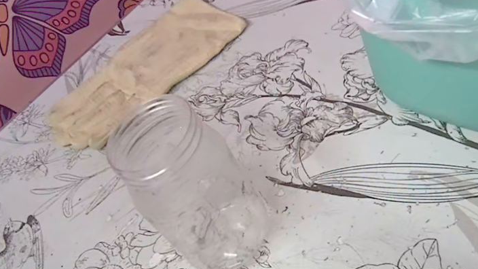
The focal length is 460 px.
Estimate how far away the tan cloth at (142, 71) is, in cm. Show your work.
Physical size ≈ 24.6 cm
Endpoints: (56, 141), (219, 10)
Size in the image = √((219 - 56)² + (141 - 10)²) = 209 px
Depth = focal length × physical size / size in the image = 460 × 24.6 / 209 = 54.1 cm
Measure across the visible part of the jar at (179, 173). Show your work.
Physical size ≈ 14.0 cm
Endpoints: (132, 113), (250, 264)
Size in the image = √((250 - 132)² + (264 - 113)²) = 192 px
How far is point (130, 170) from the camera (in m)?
0.277
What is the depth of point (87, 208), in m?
0.459
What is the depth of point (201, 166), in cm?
29.1
